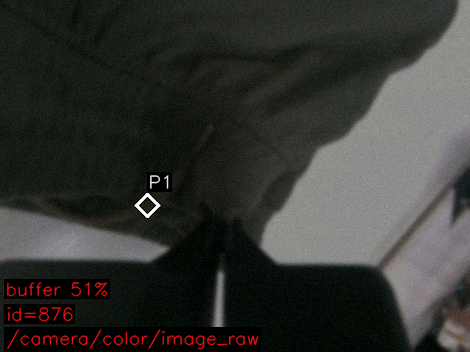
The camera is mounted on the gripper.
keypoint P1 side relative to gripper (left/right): left
